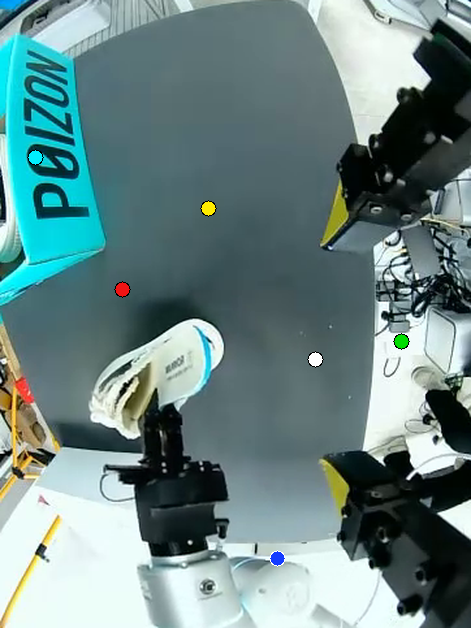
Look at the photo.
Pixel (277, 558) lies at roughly 0.802m from the camera.
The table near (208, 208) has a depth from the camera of 0.329m.
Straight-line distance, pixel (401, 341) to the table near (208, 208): 1.031m.
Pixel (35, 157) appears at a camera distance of 0.214m.
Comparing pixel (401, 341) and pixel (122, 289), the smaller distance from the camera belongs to pixel (122, 289).
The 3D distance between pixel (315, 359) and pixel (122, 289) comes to 0.294m.
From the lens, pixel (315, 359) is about 0.375m away.
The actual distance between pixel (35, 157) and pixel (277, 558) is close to 1.404m.
